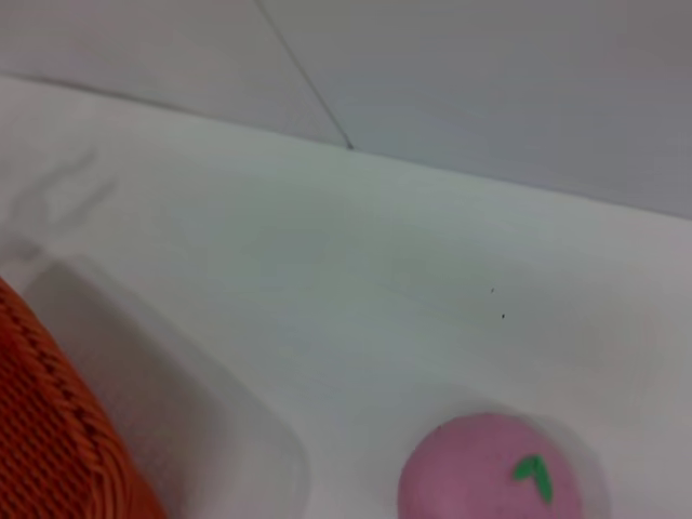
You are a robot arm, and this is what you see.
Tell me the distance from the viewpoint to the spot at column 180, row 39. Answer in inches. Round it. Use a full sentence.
From where the picture was taken, the spot at column 180, row 39 is about 16in away.
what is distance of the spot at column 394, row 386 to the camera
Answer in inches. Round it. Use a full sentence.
The range from the camera to the spot at column 394, row 386 is 13in.
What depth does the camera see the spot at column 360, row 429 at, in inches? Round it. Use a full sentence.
From where the picture was taken, the spot at column 360, row 429 is about 12in away.
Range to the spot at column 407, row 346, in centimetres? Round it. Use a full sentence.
The distance from the camera to the spot at column 407, row 346 is 33cm.
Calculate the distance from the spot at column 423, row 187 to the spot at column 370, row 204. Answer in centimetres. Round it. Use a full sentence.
The distance separating the spot at column 423, row 187 and the spot at column 370, row 204 is roughly 3cm.
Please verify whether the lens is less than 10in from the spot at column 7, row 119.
No.
